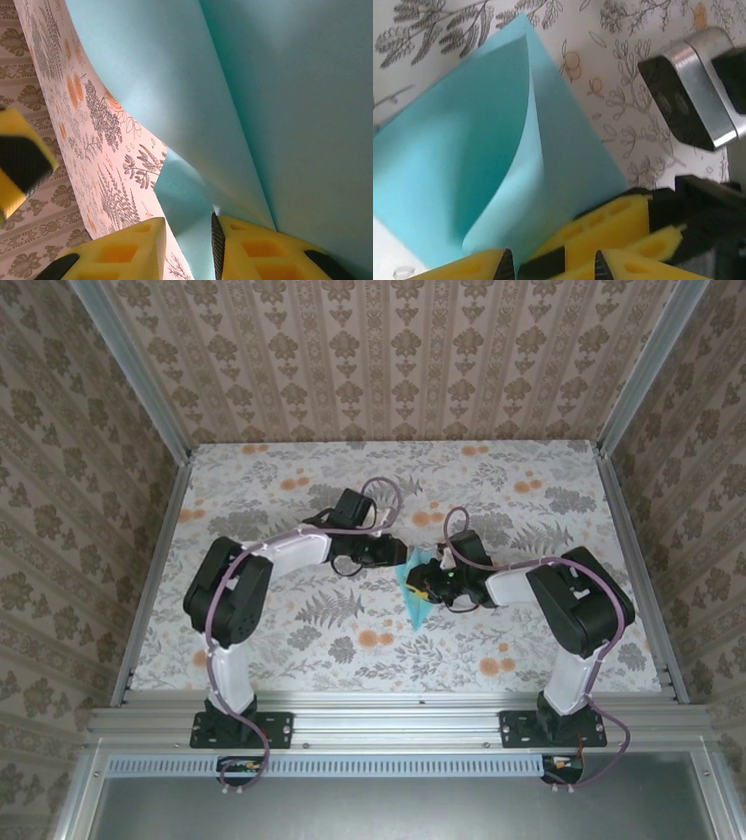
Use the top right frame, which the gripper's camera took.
Now find how far the surface at [426, 262] is from the sheet located at [448, 157]. Measure in centimetres.
Approximately 3.9 cm
How much distance separates the camera from the surface at [415, 60] (centimetres)?
Approximately 12.8 cm
Any idea how far the surface at [386, 102] is from the surface at [546, 78] (centimetres)?
Approximately 7.1 cm
Does the sheet located at [448, 157] sit beyond the 27 cm mark from the camera?
No
Ranking the surface at [728, 93] and the surface at [560, 128] by distance from the camera, which comes out farther?
The surface at [560, 128]
Distance from camera to the surface at [524, 137] minus distance to the surface at [386, 102]: what is it (centimetres)?
Approximately 3.0 cm
How far apart, point to point, are the surface at [415, 60] and the surface at [728, 93] (centimetres)?
Approximately 10.9 cm
